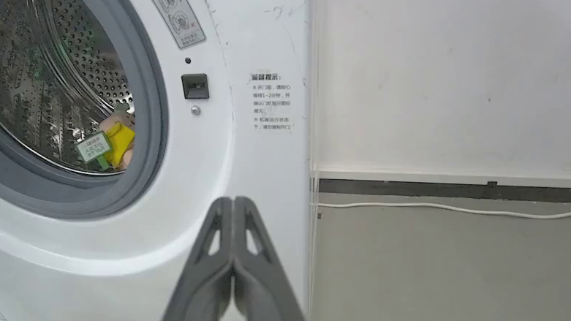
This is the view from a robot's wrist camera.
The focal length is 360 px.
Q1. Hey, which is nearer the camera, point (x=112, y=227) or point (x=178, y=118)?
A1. Closer: point (x=178, y=118)

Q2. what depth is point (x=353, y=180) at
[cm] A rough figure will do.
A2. Around 94 centimetres.

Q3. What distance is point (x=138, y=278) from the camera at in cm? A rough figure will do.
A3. About 42 centimetres from the camera.

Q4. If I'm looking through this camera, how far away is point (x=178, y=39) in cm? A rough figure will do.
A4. Approximately 29 centimetres.

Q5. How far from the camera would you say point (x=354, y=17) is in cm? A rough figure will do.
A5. 77 centimetres, roughly.

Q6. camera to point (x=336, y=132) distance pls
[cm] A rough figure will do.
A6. That's 89 centimetres.

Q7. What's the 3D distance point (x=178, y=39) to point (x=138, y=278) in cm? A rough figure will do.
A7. Estimated: 30 centimetres.

